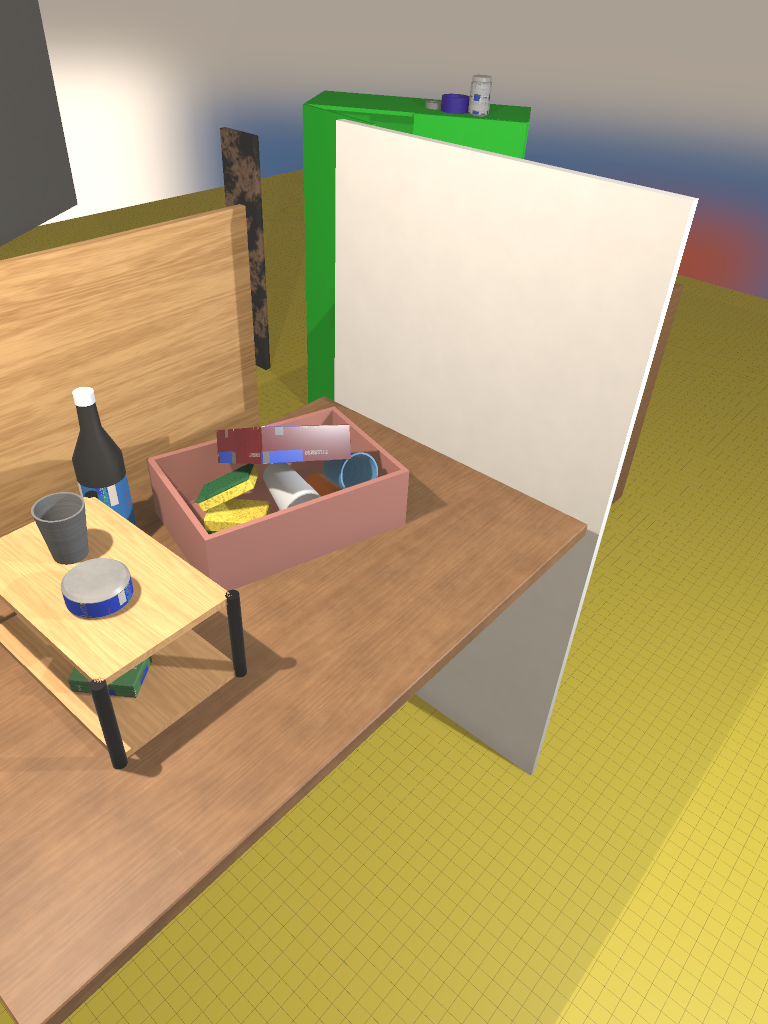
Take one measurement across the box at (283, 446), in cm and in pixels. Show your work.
Physical size ≈ 5.9 cm
Edges: (282, 426), (284, 462)
Size in the image = √((284 - 282)² + (462 - 426)²) = 36 px
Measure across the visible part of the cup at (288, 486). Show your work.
Physical size ≈ 5.9 cm
Edges: (275, 500), (299, 476)
Size in the image = √((299 - 275)² + (500 - 476)²) = 34 px
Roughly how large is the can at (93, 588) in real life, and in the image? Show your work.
Physical size ≈ 8.3 cm
Edges: (63, 596), (130, 579)
Size in the image = √((130 - 63)² + (596 - 579)²) = 69 px
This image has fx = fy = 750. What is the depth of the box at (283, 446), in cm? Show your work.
Depth = focal length · physical size / size in the image = 750 · 5.9 / 36 = 122.9 cm
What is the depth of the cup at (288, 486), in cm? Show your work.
Depth = focal length · physical size / size in the image = 750 · 5.9 / 34 = 130.1 cm
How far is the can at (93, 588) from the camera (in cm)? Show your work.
Depth = focal length · physical size / size in the image = 750 · 8.3 / 69 = 90.2 cm
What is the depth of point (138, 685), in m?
1.04
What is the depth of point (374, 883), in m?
1.72
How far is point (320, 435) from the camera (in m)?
1.24
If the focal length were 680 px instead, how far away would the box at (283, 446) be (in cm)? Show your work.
Depth = focal length · physical size / size in the image = 680 · 5.9 / 36 = 111.4 cm
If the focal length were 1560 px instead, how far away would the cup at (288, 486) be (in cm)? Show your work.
Depth = focal length · physical size / size in the image = 1560 · 5.9 / 34 = 270.7 cm
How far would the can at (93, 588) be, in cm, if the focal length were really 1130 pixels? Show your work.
Depth = focal length · physical size / size in the image = 1130 · 8.3 / 69 = 135.9 cm
